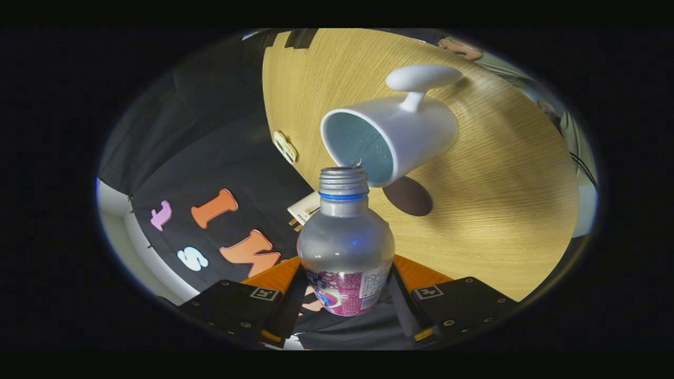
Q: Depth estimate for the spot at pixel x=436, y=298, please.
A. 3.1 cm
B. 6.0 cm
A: B. 6.0 cm
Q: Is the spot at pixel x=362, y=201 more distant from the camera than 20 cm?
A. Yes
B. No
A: B. No
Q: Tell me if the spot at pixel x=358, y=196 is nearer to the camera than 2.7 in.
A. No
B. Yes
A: A. No
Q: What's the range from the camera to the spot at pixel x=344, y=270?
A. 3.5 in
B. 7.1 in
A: A. 3.5 in
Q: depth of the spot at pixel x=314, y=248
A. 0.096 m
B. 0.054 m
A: A. 0.096 m
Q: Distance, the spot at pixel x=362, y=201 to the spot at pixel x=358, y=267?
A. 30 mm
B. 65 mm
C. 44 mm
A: C. 44 mm
